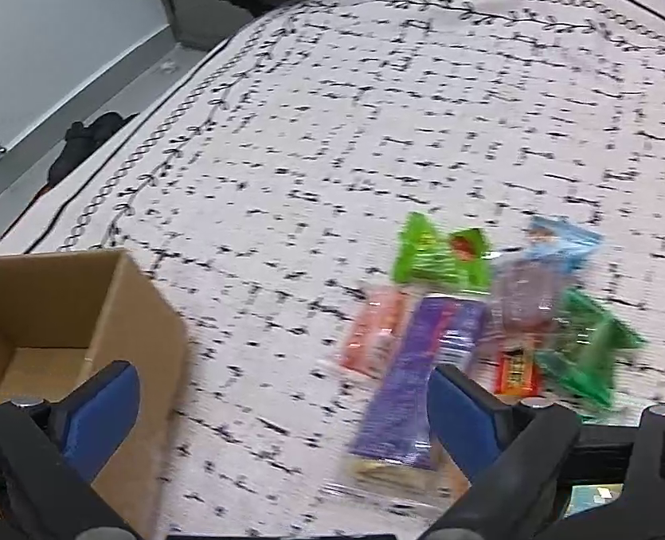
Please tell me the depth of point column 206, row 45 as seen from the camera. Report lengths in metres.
1.547
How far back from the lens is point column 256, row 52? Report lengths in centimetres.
57.1
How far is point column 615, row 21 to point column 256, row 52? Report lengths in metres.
0.356
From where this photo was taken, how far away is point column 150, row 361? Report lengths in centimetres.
30.1
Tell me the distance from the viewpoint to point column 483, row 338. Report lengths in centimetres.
30.4
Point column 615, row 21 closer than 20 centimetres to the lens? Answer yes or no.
no
